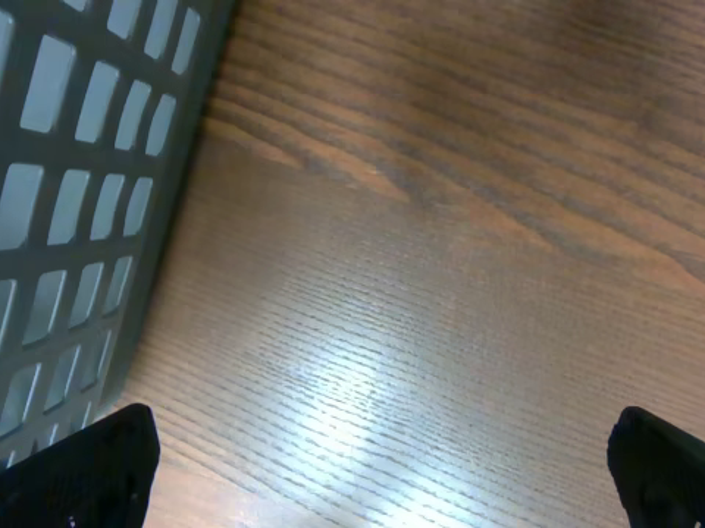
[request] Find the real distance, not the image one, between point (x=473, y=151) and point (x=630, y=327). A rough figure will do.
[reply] 12 centimeters
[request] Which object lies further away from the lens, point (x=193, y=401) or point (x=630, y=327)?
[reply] Point (x=193, y=401)
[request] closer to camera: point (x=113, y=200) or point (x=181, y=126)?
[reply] Point (x=113, y=200)
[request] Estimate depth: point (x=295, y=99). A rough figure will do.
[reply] 25 centimeters
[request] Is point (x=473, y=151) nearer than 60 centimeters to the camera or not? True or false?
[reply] True
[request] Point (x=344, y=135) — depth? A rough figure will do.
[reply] 25 centimeters
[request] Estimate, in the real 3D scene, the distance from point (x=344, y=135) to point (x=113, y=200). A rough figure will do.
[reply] 11 centimeters
